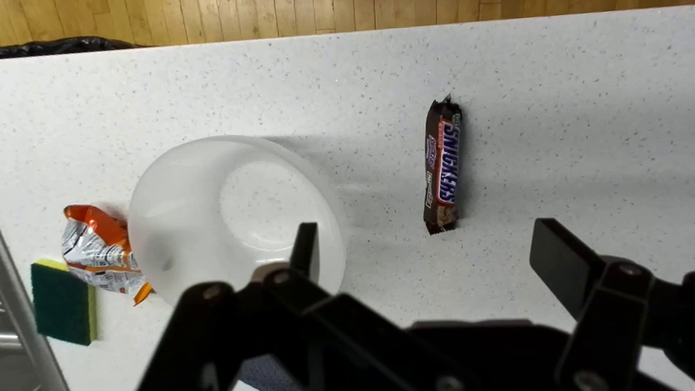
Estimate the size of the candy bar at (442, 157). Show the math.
Physical size: about 13.5 cm
Edges: (439, 233), (445, 98)
Apparent size = sqrt((445 - 439)^2 + (233 - 98)^2) = 135 px
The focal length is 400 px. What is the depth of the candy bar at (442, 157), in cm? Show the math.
Distance from the camera = focal length * physical size / apparent size = 400 * 13.5 / 135 = 40.0 cm
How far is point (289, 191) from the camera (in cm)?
42.3
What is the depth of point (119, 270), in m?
0.44
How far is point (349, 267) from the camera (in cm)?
45.0
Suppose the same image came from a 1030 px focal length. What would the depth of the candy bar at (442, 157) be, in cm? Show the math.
Distance from the camera = focal length * physical size / apparent size = 1030 * 13.5 / 135 = 103.0 cm
